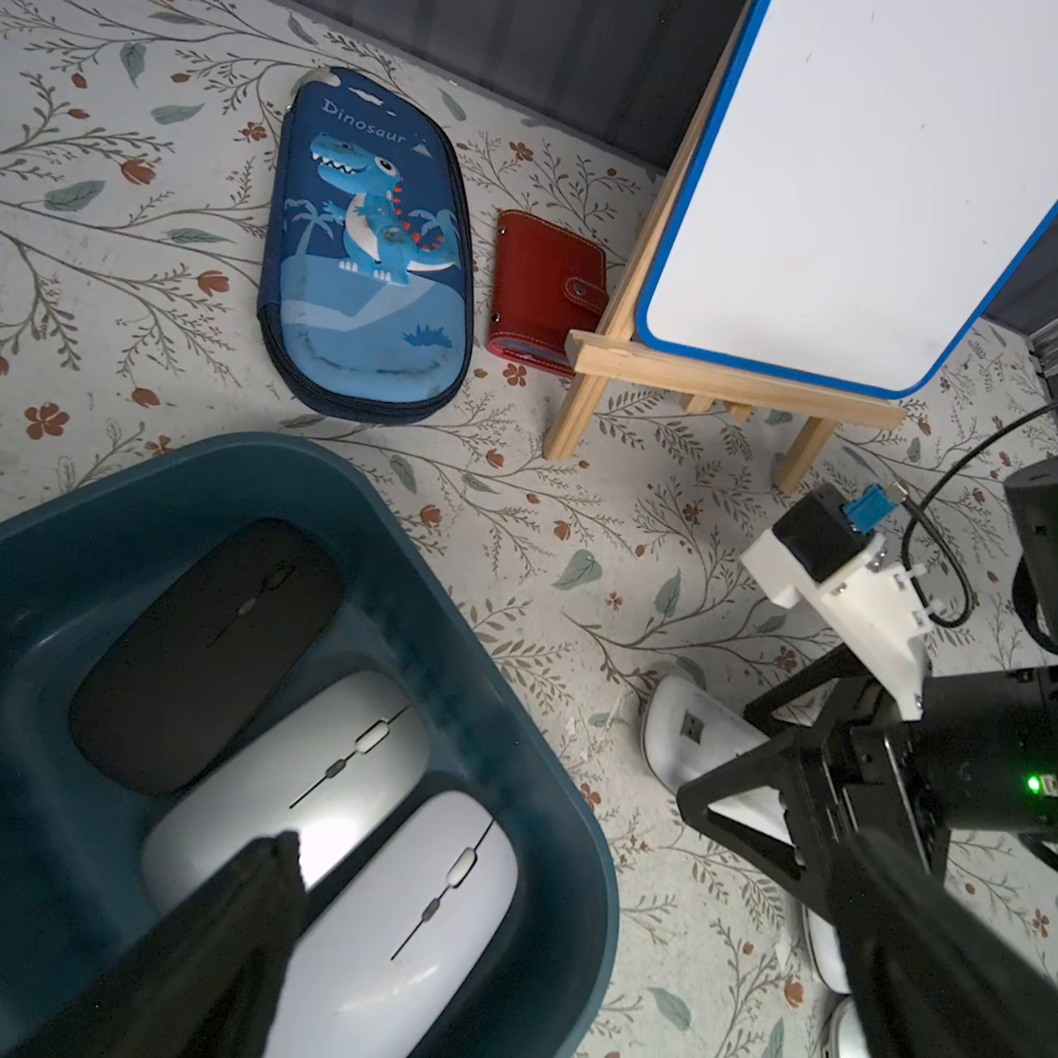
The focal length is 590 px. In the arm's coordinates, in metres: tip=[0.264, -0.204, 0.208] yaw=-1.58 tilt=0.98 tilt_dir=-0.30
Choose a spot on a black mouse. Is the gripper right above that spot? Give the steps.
Black mouse: pixel (180, 685)
Going straight down, the gripper lands at: (392, 847)
Gap right in the picture ~ -0.085 m
Gap up in the picture ~ 0.051 m
Picture right, in the arm's axes = (cos(yaw), sin(yaw)) = (cos(-1.58), sin(-1.58)) = (-0.009, -1.000)
Picture up, in the arm's axes = (-sin(yaw), cos(yaw)) = (1.000, -0.009)
Move = gap right * picture right + gap up * picture up = -0.085 * (-0.009, -1.000) + 0.051 * (1.000, -0.009) = (0.052, 0.085) m
Goal = tip + move = (0.264, -0.204) + (0.052, 0.085) = (0.316, -0.119) m
Distance to move = sqrt(0.052**2 + 0.085**2) = 0.100 m
Lined up (within 0.02 m)? 0.100 >= 0.02, so no
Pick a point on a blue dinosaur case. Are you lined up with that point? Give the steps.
Blue dinosaur case: pixel (368, 240)
Going straight down, the gripper lands at: (392, 847)
Gap right in the picture ~ -0.050 m
Gap up in the picture ~ 0.275 m
Picture right, in the arm's axes = (cos(yaw), sin(yaw)) = (cos(-1.58), sin(-1.58)) = (-0.009, -1.000)
Picture up, in the arm's axes = (-sin(yaw), cos(yaw)) = (1.000, -0.009)
Move = gap right * picture right + gap up * picture up = -0.050 * (-0.009, -1.000) + 0.275 * (1.000, -0.009) = (0.275, 0.048) m
Goal = tip + move = (0.264, -0.204) + (0.275, 0.048) = (0.539, -0.156) m
Distance to move = sqrt(0.275**2 + 0.048**2) = 0.279 m
Lined up (within 0.02 m)? 0.279 >= 0.02, so no
